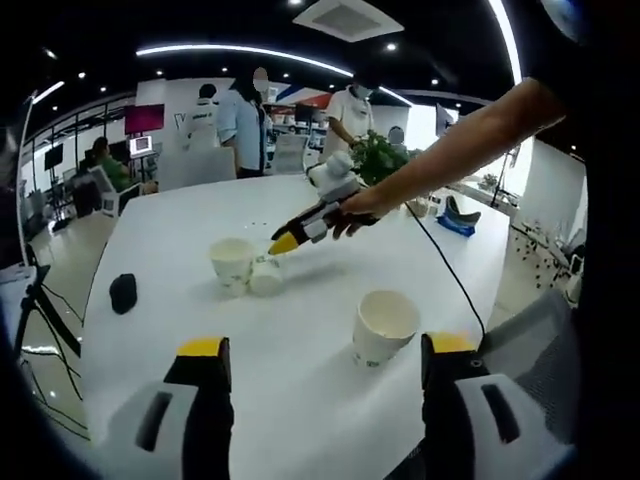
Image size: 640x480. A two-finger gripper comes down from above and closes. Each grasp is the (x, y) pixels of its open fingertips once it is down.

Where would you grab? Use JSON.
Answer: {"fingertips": [[348, 316], [414, 345]]}

